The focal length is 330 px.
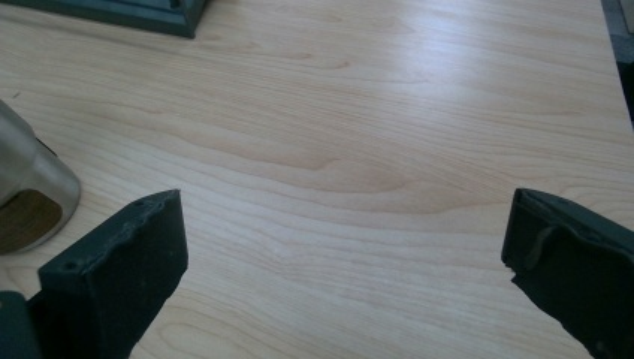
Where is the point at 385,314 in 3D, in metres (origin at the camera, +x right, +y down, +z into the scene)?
(0.036, 0.071, 0.169)

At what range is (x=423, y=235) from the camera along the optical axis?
7.52 inches

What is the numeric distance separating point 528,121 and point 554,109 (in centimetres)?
2.6

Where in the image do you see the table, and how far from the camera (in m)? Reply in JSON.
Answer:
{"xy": [389, 127], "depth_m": 0.233}

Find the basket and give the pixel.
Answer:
[135,14]

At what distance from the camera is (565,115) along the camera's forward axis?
9.42 inches

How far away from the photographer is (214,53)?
276 mm

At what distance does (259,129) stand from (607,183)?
9.20 inches

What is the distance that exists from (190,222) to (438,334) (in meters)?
0.151

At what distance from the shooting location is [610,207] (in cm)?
20.0

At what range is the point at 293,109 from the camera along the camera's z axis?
24.2cm

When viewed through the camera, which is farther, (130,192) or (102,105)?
(102,105)

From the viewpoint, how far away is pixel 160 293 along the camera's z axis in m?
0.074

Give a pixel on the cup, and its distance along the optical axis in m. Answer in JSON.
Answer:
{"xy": [30, 195], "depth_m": 0.165}

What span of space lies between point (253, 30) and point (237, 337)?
0.819 ft

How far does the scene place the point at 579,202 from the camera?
0.202 meters

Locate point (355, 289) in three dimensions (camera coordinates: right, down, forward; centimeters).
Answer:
(2.1, 5.9, 17.5)

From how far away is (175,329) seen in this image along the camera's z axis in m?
0.165

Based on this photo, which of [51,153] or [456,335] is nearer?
[456,335]

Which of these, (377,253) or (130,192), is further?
(130,192)
